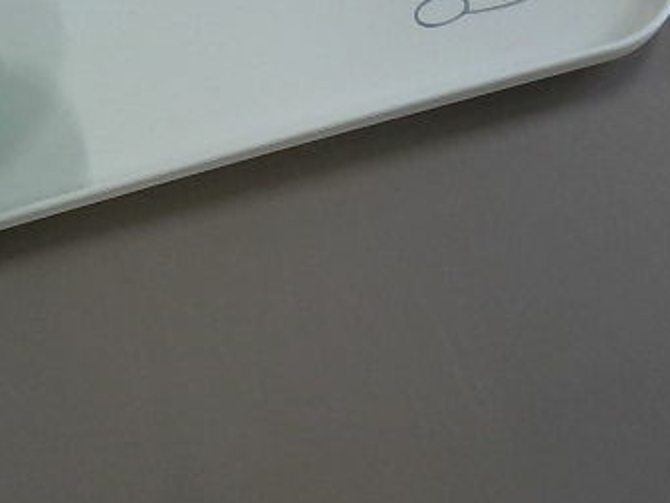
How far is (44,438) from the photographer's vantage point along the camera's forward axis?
28.9 centimetres

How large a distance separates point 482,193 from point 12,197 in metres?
0.161

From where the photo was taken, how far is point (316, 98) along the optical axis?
326mm

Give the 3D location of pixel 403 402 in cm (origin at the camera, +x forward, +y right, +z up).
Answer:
(28.4, 2.1, -4.7)

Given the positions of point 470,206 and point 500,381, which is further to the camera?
point 470,206

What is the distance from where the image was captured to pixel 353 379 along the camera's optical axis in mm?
288

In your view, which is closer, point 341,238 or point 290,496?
point 290,496

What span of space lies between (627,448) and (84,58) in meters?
0.231

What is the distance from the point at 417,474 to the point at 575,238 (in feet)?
0.302

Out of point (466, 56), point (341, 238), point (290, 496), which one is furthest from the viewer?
point (466, 56)

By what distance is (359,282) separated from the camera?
0.300 metres

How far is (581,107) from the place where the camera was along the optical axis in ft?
1.042

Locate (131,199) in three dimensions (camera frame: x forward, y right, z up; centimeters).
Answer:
(31.9, -7.0, 1.8)

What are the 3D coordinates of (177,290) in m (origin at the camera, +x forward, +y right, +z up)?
(0.305, -0.052, -0.013)

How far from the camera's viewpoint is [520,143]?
0.314 meters

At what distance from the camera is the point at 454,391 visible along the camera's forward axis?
284 mm

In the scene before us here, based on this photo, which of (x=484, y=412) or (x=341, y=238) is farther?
(x=341, y=238)

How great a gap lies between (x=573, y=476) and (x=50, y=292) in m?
0.179

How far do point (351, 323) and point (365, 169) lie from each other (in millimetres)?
55

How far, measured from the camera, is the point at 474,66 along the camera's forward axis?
0.326 meters

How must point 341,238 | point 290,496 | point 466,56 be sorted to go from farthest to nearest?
point 466,56 > point 341,238 > point 290,496

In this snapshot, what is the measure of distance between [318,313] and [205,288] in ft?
0.128

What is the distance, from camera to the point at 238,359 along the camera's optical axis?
0.963 ft
